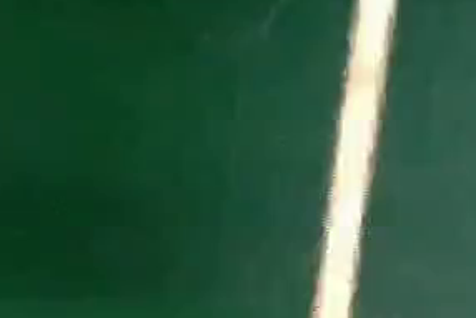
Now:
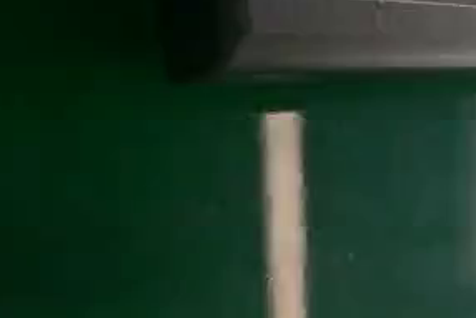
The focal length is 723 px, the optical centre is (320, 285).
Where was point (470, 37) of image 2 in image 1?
out of view
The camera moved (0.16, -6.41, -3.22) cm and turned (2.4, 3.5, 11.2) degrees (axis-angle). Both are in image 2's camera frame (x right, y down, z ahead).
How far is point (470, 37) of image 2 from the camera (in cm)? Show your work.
Match in image 1: out of view, so can't triangulate
Depth by eye ≈ 20.1 cm
